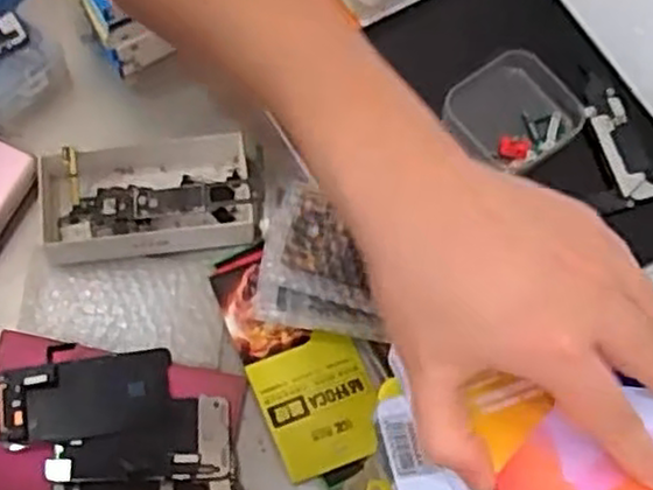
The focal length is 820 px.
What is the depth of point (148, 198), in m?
0.709
